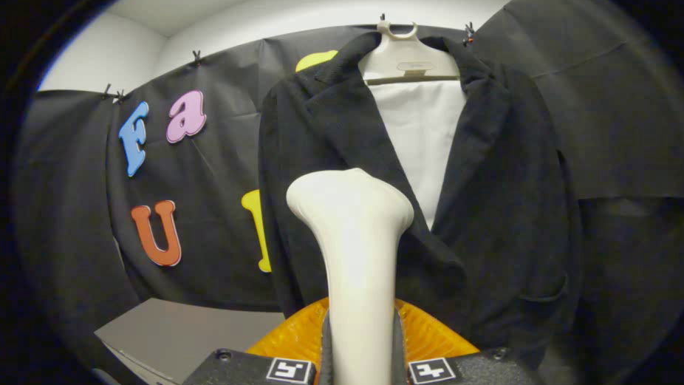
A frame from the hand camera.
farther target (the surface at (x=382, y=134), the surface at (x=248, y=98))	the surface at (x=248, y=98)
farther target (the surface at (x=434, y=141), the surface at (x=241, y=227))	the surface at (x=241, y=227)
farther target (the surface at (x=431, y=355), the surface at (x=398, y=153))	the surface at (x=398, y=153)
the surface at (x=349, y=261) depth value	12.0 cm
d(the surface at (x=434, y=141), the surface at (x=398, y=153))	4.4 cm
